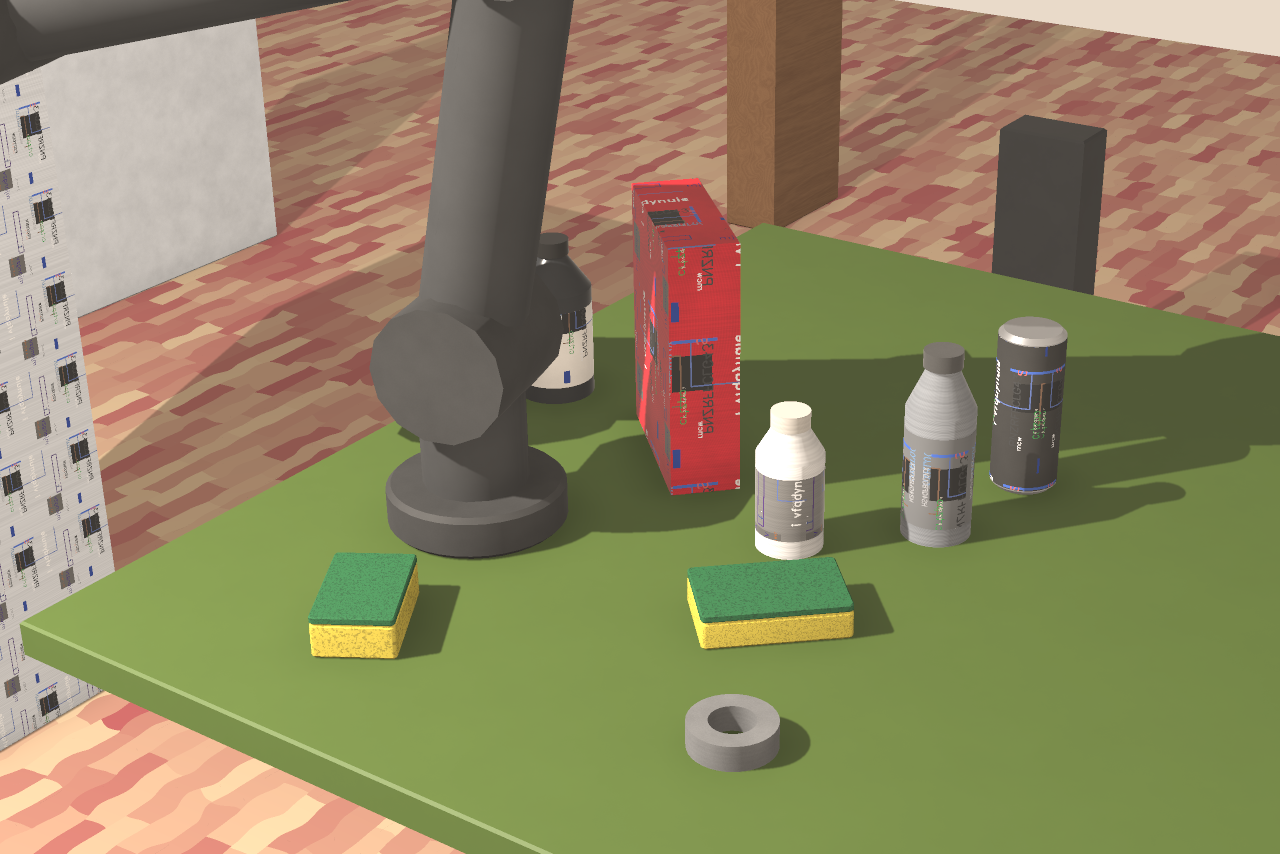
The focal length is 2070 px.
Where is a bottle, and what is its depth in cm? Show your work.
Location: (789, 485)
Opposite edges: (790, 401), (790, 559)
Apparent span = 559 - 401 = 158 px
Real span: about 12.0 cm
Depth = focal length * real span / apparent span = 2070 * 12.0 / 158 = 157.2 cm
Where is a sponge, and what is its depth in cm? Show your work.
Location: (769, 603)
Opposite edges: (690, 609), (850, 596)
Apparent span = sqrt((850 - 690)^2 + (609 - 596)^2) = 161 px
Real span: about 11.3 cm
Depth = focal length * real span / apparent span = 2070 * 11.3 / 161 = 145.3 cm
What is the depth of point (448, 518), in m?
1.550
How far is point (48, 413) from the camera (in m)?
2.726
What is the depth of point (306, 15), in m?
6.369
